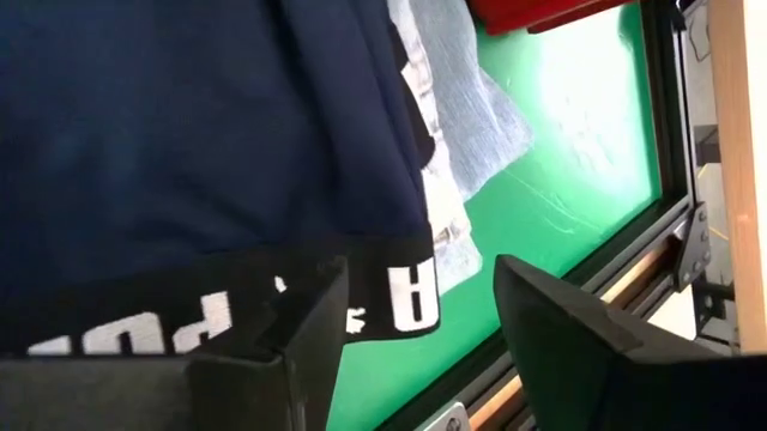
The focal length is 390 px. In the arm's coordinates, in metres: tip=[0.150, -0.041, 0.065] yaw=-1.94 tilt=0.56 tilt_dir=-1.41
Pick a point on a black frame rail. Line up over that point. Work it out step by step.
Black frame rail: at (621, 258)
Going straight down, the gripper lands at: (323, 243)
Offset right in the picture ≈ 0.223 m
Offset up in the picture ≈ -0.025 m
Picture right, in the arm's axes = (cos(yaw), sin(yaw)) = (cos(-1.94), sin(-1.94)) = (-0.361, -0.933)
Picture up, in the arm's axes = (-sin(yaw), cos(yaw)) = (0.933, -0.361)
Move = offset right × picture right + offset up × picture up = 0.223 × (-0.361, -0.933) + (-0.025) × (0.933, -0.361) = (-0.104, -0.199) m
Goal = tip + move = (0.150, -0.041) + (-0.104, -0.199) = (0.046, -0.240) m
Distance to move = √((-0.104)² + (-0.199)²) = 0.225 m
Already lined up (within 0.02 m)? 0.225 ≥ 0.02, so no
